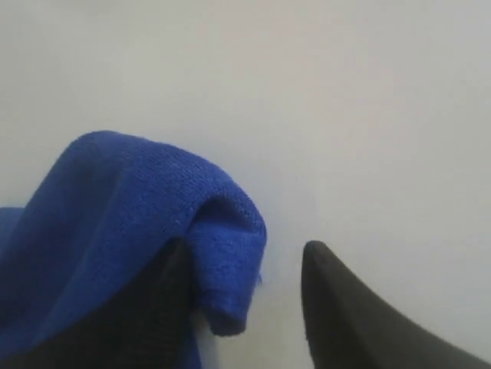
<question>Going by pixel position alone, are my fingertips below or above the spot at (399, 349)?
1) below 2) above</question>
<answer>2)</answer>
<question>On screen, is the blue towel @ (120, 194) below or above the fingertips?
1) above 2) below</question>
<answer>1)</answer>
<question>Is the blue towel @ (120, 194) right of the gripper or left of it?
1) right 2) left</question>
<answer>2)</answer>
